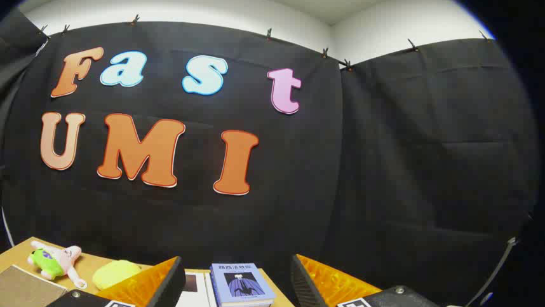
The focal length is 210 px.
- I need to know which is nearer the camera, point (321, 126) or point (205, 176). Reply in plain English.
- The nearer one is point (205, 176).
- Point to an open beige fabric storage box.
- The camera can't see the open beige fabric storage box from here.
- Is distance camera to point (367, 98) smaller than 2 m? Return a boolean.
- True
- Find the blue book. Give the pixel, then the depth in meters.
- (242, 285), 0.47 m
